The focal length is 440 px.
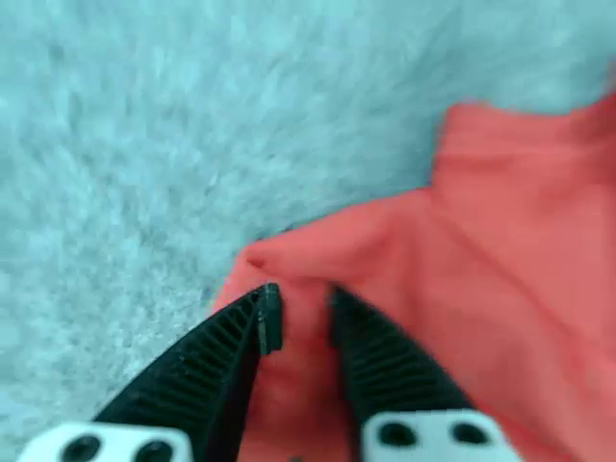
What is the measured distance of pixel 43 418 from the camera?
13.0 centimetres

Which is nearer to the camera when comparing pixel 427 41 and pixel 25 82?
pixel 25 82

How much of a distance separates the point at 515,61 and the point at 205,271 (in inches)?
5.27

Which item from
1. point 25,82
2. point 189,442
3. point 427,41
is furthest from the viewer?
point 427,41

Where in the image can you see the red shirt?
(463, 249)

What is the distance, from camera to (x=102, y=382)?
0.437ft

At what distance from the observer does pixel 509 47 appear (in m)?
0.160

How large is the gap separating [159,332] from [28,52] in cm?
8.9

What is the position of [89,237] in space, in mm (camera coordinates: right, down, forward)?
(-61, 4, 129)

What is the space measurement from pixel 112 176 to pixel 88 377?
61mm

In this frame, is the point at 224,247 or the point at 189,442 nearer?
the point at 189,442

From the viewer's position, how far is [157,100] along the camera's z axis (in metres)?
0.131

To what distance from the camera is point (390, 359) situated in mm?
96

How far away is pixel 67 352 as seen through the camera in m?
0.130

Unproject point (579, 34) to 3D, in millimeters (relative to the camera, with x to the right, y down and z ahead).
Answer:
(109, -73, 167)

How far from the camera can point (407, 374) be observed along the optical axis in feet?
0.304

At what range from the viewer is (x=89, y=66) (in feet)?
0.414

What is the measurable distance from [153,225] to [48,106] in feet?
0.144
